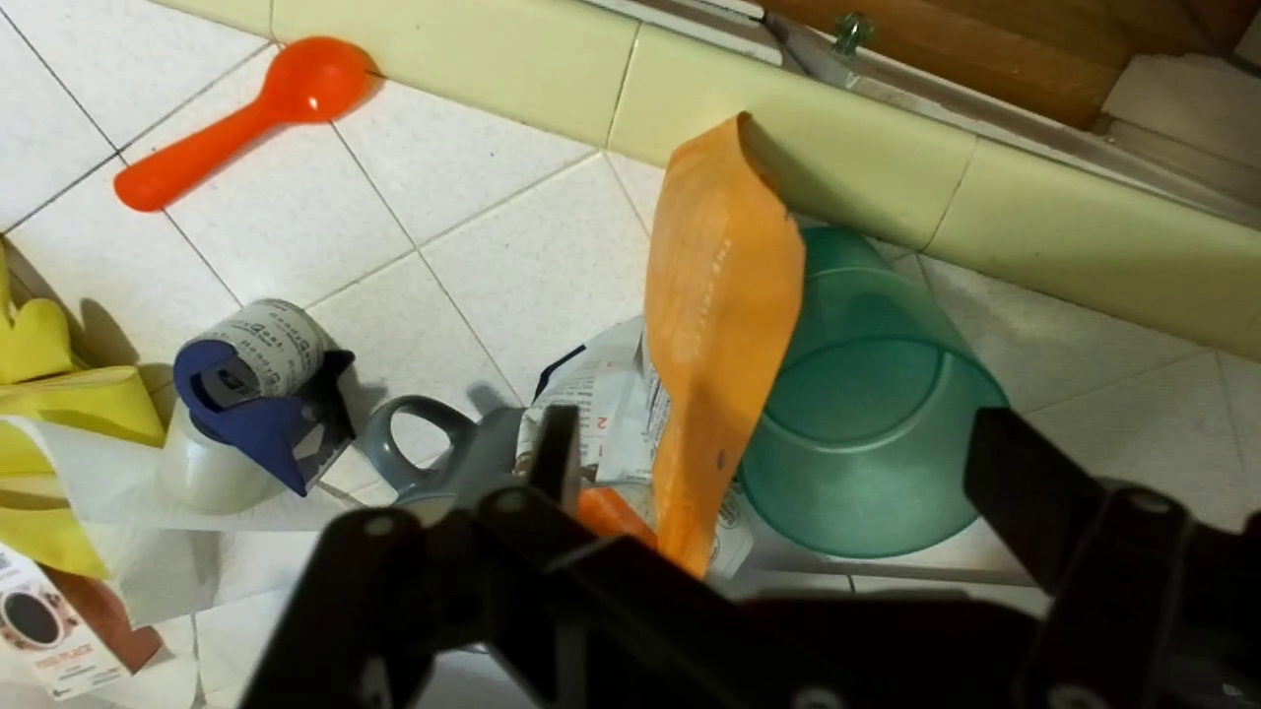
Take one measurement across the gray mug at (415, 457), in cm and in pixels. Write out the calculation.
Physical span ≈ 6.5 cm
Edge pixels: (364, 451), (510, 470)
Span in the image = √((510 - 364)² + (470 - 451)²) = 147 px
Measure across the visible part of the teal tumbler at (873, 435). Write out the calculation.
Physical span ≈ 9.6 cm
Edge pixels: (840, 556), (914, 286)
Span in the image = √((914 - 840)² + (556 - 286)²) = 280 px
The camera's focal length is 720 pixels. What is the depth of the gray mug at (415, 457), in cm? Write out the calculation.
Distance from the camera = focal length · physical span / span in the image = 720 · 6.5 / 147 = 31.8 cm
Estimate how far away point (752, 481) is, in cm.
24.0
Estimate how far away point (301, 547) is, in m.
0.469
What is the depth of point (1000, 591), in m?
0.393
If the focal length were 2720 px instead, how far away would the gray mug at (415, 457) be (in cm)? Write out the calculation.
Distance from the camera = focal length · physical span / span in the image = 2720 · 6.5 / 147 = 120.3 cm
